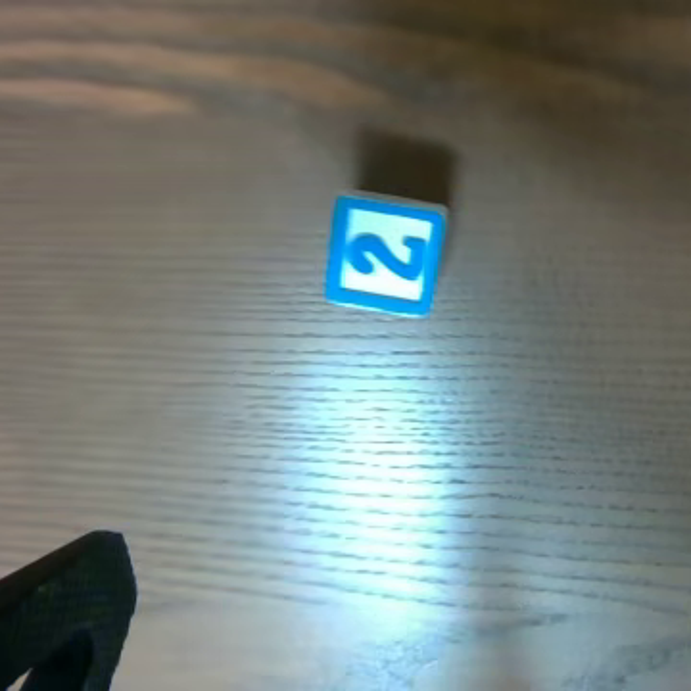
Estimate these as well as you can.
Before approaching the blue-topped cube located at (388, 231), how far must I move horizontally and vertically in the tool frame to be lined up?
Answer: Left 0.006 meters / up 0.027 meters.
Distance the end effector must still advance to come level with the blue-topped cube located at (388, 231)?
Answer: 0.089 meters.
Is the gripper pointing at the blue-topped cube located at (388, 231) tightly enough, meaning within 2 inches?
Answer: Yes.
